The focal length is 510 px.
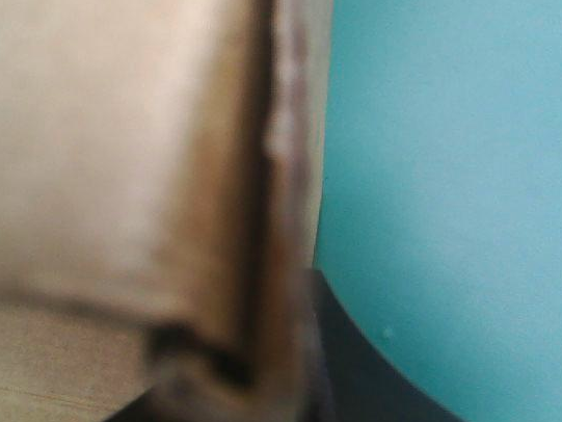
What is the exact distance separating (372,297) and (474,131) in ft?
0.26

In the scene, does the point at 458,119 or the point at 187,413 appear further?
the point at 458,119

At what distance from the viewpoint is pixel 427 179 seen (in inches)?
8.40

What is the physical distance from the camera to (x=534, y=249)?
200mm

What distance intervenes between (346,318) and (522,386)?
130mm

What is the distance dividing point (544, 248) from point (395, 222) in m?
0.06

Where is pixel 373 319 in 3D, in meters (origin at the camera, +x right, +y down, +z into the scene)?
(0.037, 0.043, 0.209)

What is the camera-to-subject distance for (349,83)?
22.8 cm

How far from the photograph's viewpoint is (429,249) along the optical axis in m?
0.21

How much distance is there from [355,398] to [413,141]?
16.1cm

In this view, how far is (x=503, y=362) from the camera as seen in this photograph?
0.20 meters

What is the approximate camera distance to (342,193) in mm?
220

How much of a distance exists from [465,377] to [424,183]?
0.247 ft

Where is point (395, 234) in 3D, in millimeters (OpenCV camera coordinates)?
(47, 9, 213)

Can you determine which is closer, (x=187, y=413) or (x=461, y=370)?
(x=187, y=413)

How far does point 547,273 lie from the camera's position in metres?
0.20

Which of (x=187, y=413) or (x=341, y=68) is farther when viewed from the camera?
(x=341, y=68)

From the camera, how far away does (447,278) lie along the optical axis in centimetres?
20.5

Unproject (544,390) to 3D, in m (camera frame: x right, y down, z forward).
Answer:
(0.095, 0.064, 0.192)

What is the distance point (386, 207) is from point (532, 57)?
8.7 centimetres

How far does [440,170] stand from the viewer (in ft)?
0.70
